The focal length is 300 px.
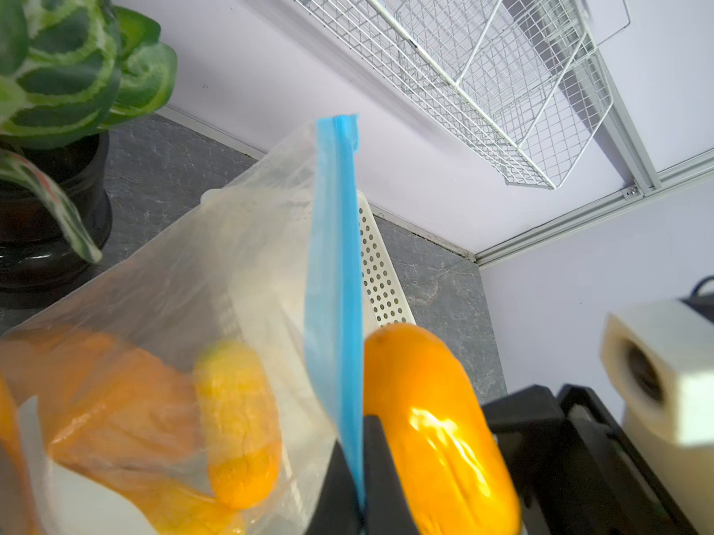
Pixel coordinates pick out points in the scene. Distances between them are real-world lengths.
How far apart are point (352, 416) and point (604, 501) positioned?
112mm

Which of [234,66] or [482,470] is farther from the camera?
[234,66]

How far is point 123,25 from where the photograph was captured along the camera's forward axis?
115 millimetres

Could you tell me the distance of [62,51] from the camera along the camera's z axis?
99 mm

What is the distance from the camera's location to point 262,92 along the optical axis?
16.49 inches

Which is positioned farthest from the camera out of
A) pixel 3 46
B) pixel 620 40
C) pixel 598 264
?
pixel 598 264

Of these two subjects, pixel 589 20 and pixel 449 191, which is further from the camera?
pixel 449 191

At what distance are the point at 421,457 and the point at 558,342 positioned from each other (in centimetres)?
78.5

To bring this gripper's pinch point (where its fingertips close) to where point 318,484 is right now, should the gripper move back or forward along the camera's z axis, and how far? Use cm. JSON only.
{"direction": "forward", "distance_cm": 9.1}

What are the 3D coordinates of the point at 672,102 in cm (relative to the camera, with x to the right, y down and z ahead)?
(50.4, -24.7, 48.4)

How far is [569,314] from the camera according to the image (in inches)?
28.54

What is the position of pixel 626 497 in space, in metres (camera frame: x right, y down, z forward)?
(0.099, 0.079, 0.112)

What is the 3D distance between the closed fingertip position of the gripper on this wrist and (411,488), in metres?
0.025

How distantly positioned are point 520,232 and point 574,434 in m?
0.790

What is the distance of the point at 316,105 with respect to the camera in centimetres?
44.5

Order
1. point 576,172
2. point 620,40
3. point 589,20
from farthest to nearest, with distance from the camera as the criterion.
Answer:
1. point 576,172
2. point 620,40
3. point 589,20

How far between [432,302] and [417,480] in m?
0.580

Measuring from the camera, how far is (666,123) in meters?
0.523

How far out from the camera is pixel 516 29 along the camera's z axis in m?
0.366

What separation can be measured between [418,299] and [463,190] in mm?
240

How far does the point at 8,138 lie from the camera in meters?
0.103

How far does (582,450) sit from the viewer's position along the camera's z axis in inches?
5.02

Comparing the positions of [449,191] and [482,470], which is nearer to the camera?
[482,470]

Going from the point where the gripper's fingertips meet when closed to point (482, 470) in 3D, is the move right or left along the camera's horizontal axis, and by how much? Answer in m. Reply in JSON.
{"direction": "right", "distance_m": 0.043}

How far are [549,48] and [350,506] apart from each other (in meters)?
0.503

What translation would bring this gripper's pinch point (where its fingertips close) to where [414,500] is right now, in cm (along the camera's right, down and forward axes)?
(2.0, 2.0, 0.1)

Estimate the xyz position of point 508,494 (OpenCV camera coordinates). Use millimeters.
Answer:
(51, 72, 104)
